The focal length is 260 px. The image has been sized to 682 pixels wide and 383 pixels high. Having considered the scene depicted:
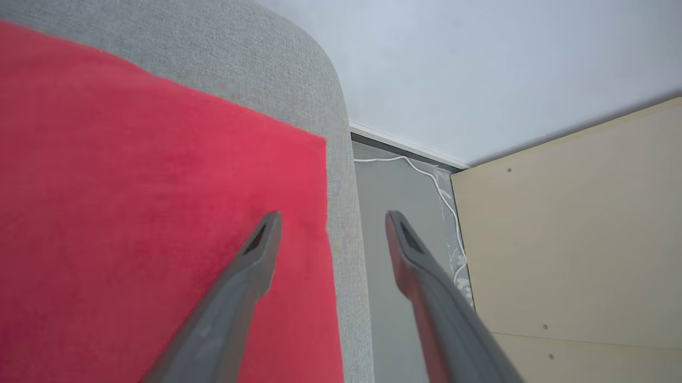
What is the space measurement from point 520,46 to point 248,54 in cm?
42.6

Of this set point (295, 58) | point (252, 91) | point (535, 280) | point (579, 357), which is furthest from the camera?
point (535, 280)

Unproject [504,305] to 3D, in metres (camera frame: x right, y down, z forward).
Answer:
(0.551, 0.390, 0.872)

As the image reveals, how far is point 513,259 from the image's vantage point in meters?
0.848

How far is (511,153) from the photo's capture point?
2.689 ft

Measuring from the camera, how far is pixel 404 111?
0.578 m

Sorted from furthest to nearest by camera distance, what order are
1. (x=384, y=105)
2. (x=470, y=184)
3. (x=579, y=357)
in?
(x=470, y=184) > (x=579, y=357) > (x=384, y=105)

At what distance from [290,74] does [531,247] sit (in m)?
0.890

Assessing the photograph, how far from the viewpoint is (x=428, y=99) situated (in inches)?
21.11

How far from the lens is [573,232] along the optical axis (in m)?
0.692

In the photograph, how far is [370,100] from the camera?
53.6cm

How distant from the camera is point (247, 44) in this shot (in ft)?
0.749

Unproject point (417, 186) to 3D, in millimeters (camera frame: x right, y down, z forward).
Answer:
(255, -12, 866)

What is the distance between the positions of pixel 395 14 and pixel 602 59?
39.0 cm

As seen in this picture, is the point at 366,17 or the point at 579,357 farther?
the point at 579,357

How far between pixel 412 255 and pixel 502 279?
99.3cm

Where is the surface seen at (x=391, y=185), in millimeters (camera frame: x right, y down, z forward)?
(153, -13, 787)

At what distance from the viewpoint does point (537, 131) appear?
67.2 cm

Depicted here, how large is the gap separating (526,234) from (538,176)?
188mm

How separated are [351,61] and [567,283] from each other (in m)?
0.823

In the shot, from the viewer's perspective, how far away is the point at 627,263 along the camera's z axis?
0.562m

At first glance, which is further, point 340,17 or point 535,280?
point 535,280

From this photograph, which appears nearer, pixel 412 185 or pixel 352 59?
pixel 352 59
